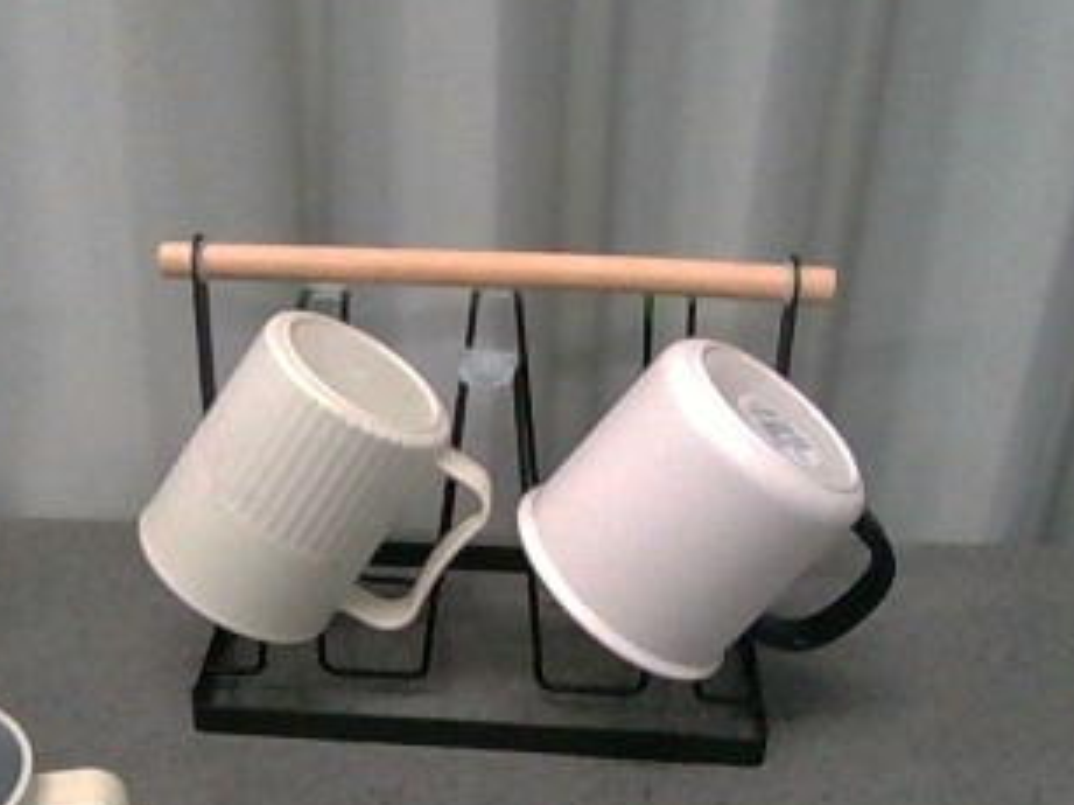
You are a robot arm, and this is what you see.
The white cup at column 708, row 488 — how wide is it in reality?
About 11.1cm, judging by the image.

